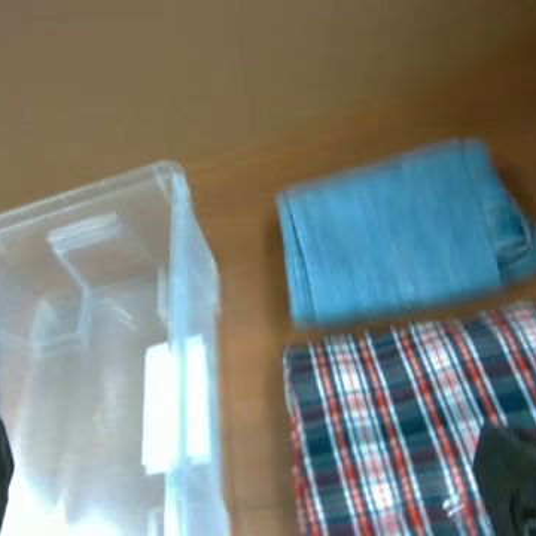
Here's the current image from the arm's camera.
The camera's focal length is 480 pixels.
Prompt: Would the gripper have to move left or right to meet the plaid at pixel (396, 389)?
Response: right

Prompt: whats the distance gripper tips -> the denim at pixel (410, 233)
No need to be exact.
Response: 0.42 metres

